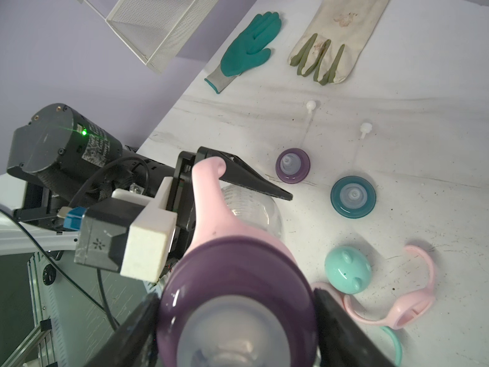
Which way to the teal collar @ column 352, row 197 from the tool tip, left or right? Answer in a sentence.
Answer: To reach the teal collar @ column 352, row 197, the hand has to go right.
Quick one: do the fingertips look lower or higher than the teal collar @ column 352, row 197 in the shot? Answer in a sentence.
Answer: The fingertips are lower in the shot.
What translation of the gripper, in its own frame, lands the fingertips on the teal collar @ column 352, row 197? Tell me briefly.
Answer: Go 7.5 inches right, 3.4 inches down and 9.5 inches forward.
